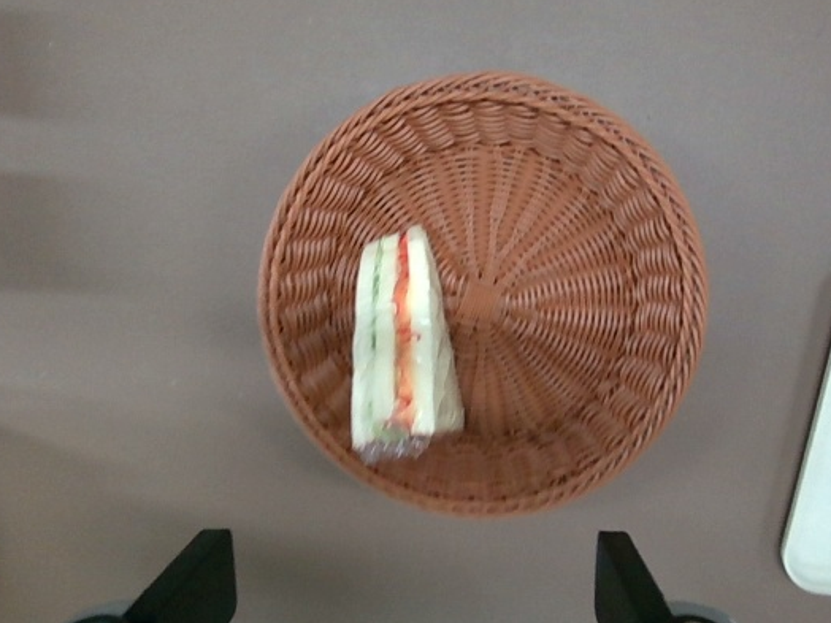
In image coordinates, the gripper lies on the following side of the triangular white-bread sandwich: right.
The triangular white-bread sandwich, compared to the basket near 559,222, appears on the left side in the image.
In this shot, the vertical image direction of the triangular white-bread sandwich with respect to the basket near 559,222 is down.
